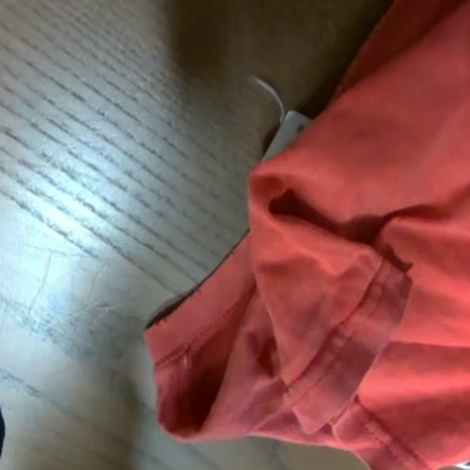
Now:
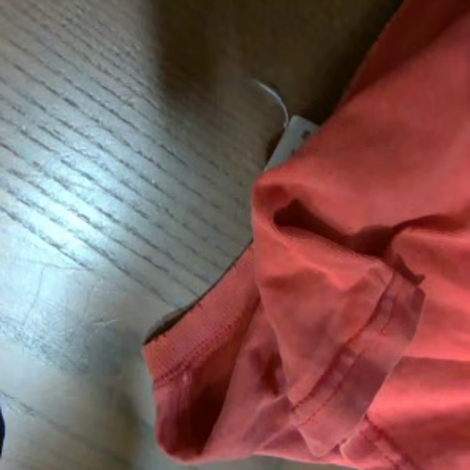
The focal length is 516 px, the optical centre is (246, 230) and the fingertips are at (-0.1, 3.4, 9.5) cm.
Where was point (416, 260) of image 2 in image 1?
[404, 248]
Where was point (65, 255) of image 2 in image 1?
[71, 242]
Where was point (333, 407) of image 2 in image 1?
[324, 386]
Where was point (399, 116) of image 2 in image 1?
[387, 110]
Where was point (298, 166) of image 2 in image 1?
[292, 158]
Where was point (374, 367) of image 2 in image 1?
[363, 349]
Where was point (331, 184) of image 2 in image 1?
[323, 175]
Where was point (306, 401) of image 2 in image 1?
[299, 380]
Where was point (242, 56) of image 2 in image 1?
[241, 54]
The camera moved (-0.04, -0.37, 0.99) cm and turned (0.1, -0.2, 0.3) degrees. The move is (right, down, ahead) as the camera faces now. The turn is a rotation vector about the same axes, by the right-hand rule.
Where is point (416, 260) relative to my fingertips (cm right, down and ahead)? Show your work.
Same point in image 1: (404, 248)
Lens distortion: small
Without the rotation = (404, 248) rotated by (-0.1, 0.2, -0.3) degrees = (406, 248)
Shift in y = 248 - 260 = -12 px
Pixels from centre = 248 - 230 = 18 px
Depth = (focal length * move down - pixels from centre * move ahead) / shift = (516 * (-0.37) - 18 * 0.99) / (-12) = (-190.92 - 17.82) / (-12) = -208.74 / (-12) = 17.4 cm
Right of the camera = (x - centre x) * depth / focal length = (416 - 246) * 17.4 / 516 = 5.7 cm
Down from the camera = (y - centre y) * depth / focal length = (260 - 230) * 17.4 / 516 = 1.0 cm
From the fingertips = (right, down, depth) - fingertips = (5.7, 1.0, 17.4) - (-0.1, 3.4, 9.5) = (5.8, -2.4, 7.9) cm
Between the fingers? no
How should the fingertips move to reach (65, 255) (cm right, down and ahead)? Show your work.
Same point in image 1: (71, 242)
Lens distortion: small
Without the rotation = (71, 242) rotated by (-0.1, 0.2, -0.3) degrees = (73, 244)
Shift in y = 244 - 255 = -11 px
Pixels from centre = 244 - 230 = 14 px
Depth = (focal length * move down - pixels from centre * move ahead) / shift = (516 * (-0.37) - 14 * 0.99) / (-11) = (-190.92 - 13.86) / (-11) = -204.78 / (-11) = 18.6 cm
Right of the camera = (x - centre x) * depth / focal length = (65 - 246) * 18.6 / 516 = -6.5 cm
Down from the camera = (y - centre y) * depth / focal length = (255 - 230) * 18.6 / 516 = 0.9 cm
From the fingertips = (right, down, depth) - fingertips = (-6.5, 0.9, 18.6) - (-0.1, 3.4, 9.5) = (-6.4, -2.5, 9.1) cm
Between the fingers? no
